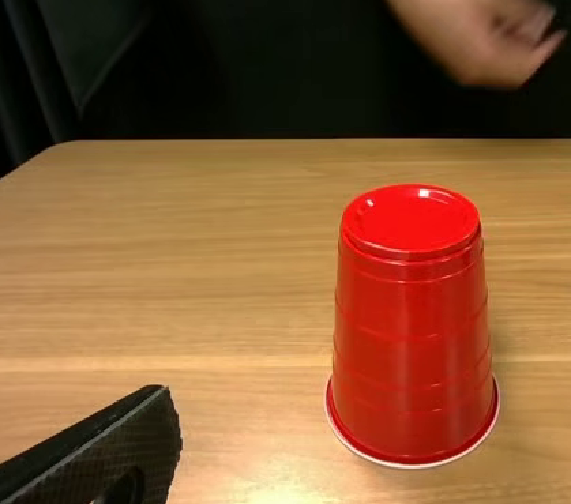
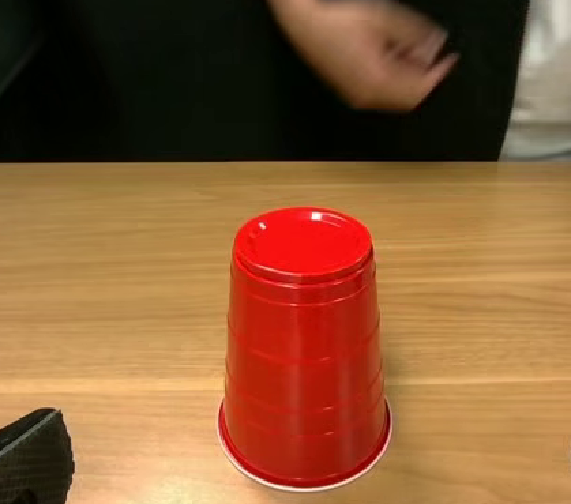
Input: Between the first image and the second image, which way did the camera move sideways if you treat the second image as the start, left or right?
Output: left
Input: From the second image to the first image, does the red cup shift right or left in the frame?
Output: right
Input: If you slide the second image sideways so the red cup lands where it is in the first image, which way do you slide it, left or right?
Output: right
